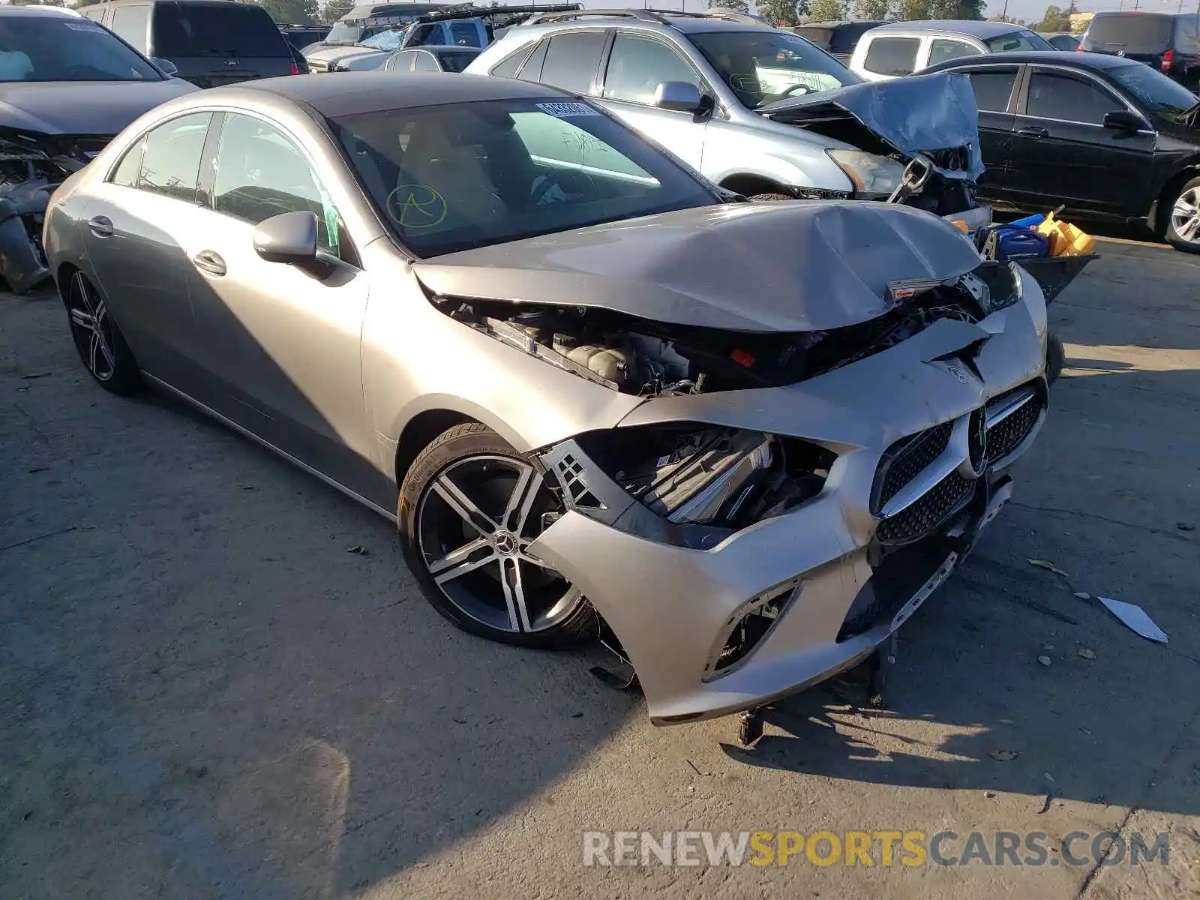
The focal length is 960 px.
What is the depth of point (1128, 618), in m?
3.359
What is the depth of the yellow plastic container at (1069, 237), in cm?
593.8
